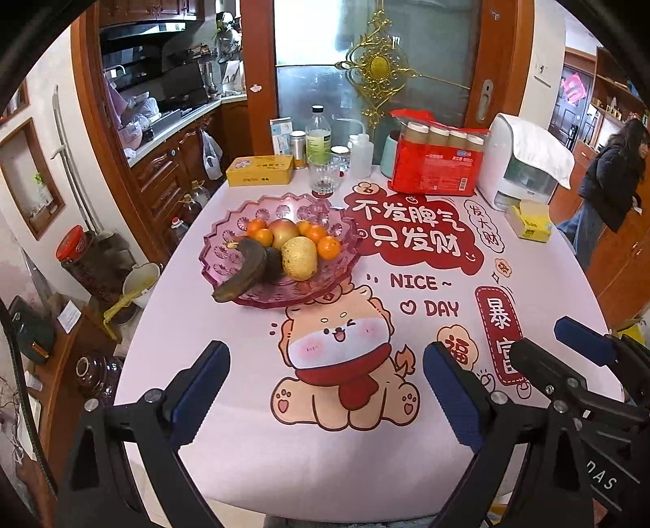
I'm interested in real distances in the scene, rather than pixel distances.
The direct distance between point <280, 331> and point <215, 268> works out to 5.9 inches.
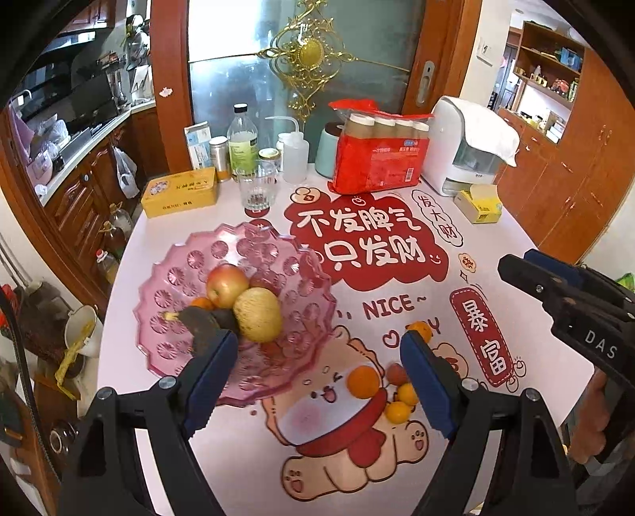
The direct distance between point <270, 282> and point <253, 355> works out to 4.7 inches.
